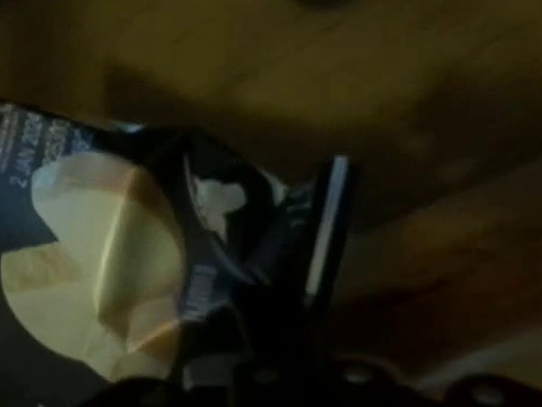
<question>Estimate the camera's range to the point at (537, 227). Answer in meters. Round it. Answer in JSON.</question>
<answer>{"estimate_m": 0.24}</answer>
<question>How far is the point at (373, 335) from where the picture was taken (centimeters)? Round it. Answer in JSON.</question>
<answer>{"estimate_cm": 23}</answer>
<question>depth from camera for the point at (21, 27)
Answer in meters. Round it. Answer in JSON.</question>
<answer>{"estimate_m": 0.37}</answer>
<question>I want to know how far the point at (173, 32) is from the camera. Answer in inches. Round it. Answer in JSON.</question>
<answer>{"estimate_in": 15}</answer>
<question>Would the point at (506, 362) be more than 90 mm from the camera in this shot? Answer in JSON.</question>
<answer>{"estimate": true}</answer>
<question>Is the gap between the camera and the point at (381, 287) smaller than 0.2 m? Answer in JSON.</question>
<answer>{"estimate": false}</answer>
